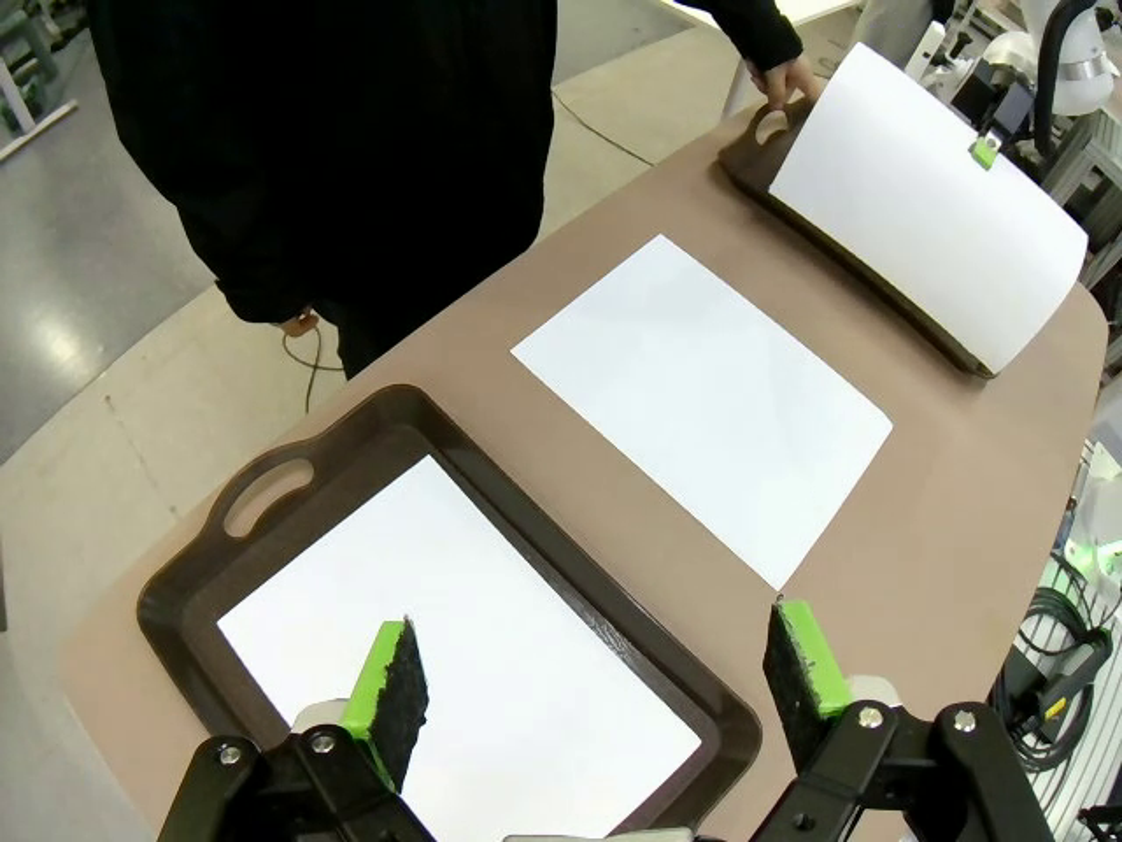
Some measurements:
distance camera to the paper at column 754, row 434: 0.53 metres
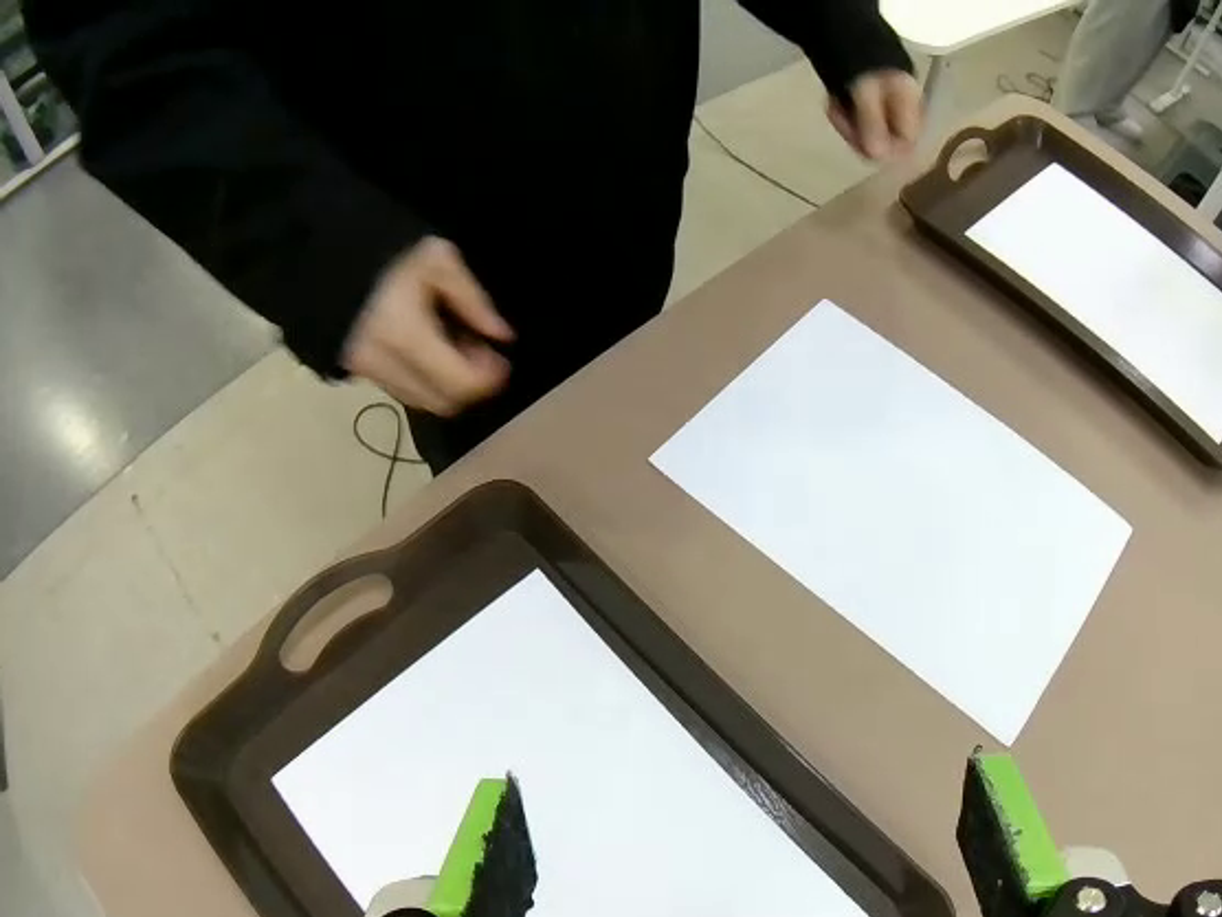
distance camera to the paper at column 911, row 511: 0.53 metres
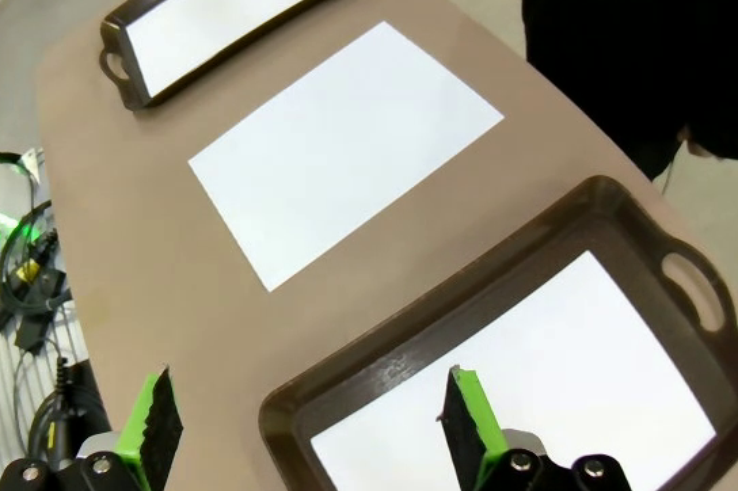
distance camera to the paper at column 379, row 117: 0.52 metres
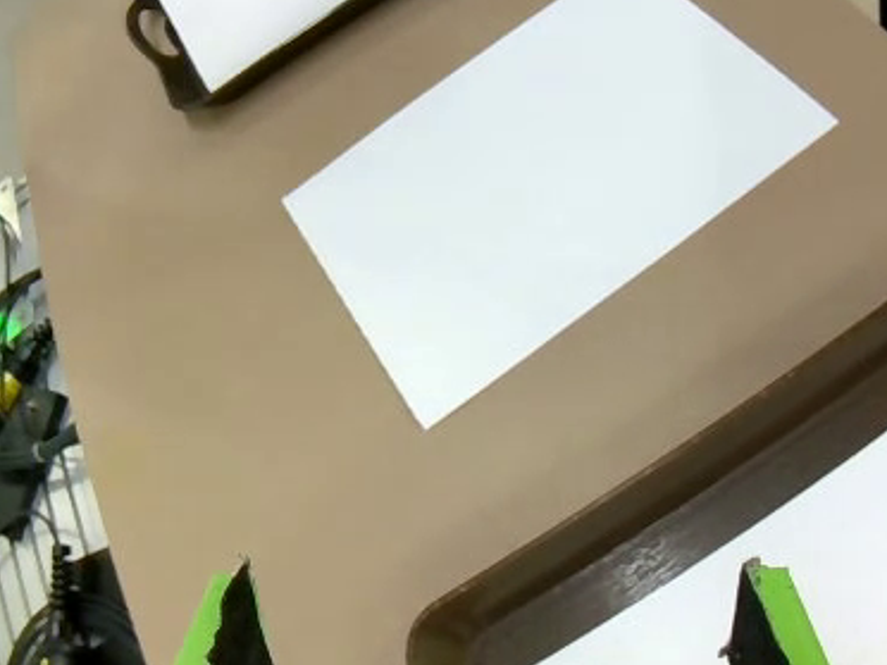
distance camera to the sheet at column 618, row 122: 0.52 metres
